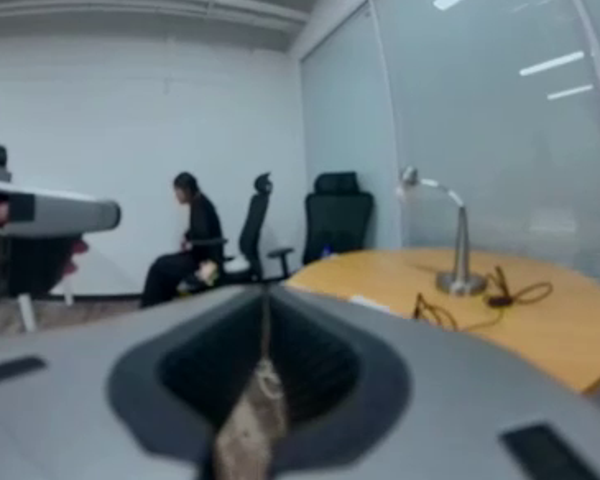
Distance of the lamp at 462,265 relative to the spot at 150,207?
It's about 2.299 meters.

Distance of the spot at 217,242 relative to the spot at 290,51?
It's about 2.303 meters.

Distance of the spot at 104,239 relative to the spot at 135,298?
It's about 0.634 meters.

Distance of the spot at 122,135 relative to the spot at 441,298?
It's about 2.547 meters.

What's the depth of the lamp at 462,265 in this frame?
Estimated at 0.708 meters.

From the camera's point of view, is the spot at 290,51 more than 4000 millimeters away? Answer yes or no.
No.

